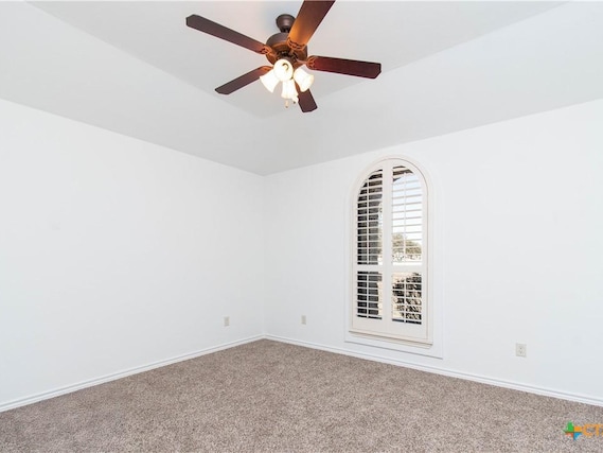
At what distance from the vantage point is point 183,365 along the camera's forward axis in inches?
145

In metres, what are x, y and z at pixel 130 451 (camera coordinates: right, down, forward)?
(-1.01, 1.34, 2.10)

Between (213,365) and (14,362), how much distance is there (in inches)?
63.9

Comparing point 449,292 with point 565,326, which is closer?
point 565,326

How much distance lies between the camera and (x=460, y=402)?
264 cm

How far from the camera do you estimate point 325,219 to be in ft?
14.1

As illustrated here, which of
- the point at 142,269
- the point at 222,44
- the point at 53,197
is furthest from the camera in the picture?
the point at 142,269

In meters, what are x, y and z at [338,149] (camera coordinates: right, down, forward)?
(0.44, -0.90, 4.01)

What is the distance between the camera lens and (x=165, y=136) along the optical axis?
3654 millimetres

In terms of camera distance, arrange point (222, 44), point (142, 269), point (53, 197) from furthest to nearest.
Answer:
point (142, 269) > point (53, 197) > point (222, 44)

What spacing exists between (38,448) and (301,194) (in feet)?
11.1

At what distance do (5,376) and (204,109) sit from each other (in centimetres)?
270

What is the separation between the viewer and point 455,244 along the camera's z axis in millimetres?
3268

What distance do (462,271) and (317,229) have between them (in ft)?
5.92

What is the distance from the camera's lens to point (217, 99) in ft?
11.0

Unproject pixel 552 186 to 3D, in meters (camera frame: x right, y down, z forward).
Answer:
(2.08, -0.33, 2.79)

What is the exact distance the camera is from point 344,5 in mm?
2106

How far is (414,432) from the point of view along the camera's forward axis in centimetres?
223

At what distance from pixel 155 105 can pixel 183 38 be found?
3.06 ft

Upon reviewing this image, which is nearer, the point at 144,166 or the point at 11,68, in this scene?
the point at 11,68

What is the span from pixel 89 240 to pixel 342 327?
2744 mm

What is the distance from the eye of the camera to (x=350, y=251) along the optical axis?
13.2 ft

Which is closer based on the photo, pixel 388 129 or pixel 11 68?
pixel 11 68
